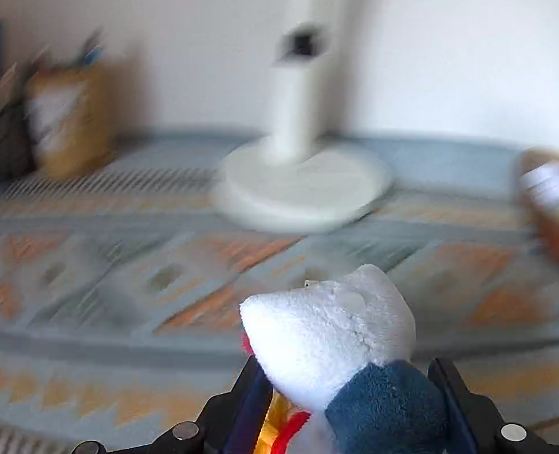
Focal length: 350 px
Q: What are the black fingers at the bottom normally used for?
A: They are used for gripping and holding objects.
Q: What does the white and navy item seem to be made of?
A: It seems to be made of soft, fuzzy fabric.
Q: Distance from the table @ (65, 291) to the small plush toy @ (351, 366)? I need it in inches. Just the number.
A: 8.6
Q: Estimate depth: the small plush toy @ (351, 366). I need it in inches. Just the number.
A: 3.6
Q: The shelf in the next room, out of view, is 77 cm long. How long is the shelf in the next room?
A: 77 cm
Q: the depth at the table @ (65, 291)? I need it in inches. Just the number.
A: 8.6
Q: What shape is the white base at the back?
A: Round, like a disc
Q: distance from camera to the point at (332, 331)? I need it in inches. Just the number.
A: 3.9
